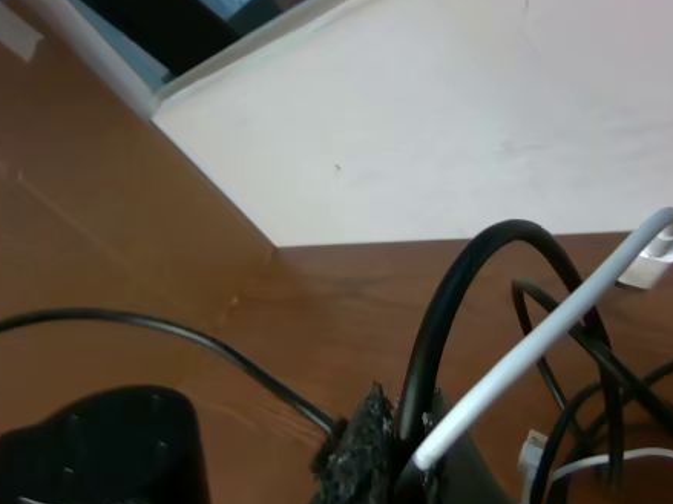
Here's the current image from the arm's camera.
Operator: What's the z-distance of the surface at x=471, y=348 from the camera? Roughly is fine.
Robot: The image puts the surface at x=471, y=348 at a depth of 58 cm.
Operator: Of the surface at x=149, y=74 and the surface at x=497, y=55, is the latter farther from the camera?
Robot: No
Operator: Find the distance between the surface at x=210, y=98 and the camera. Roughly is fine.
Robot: In this image, the depth of the surface at x=210, y=98 is roughly 79 cm.
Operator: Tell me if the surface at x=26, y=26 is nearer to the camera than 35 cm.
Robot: No
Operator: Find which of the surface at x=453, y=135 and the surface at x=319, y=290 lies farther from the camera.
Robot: Seen from the camera, of the surface at x=453, y=135 and the surface at x=319, y=290 the further one is the surface at x=319, y=290.
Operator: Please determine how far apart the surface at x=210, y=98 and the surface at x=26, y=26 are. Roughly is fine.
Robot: The straight-line distance between the surface at x=210, y=98 and the surface at x=26, y=26 is 30 cm.
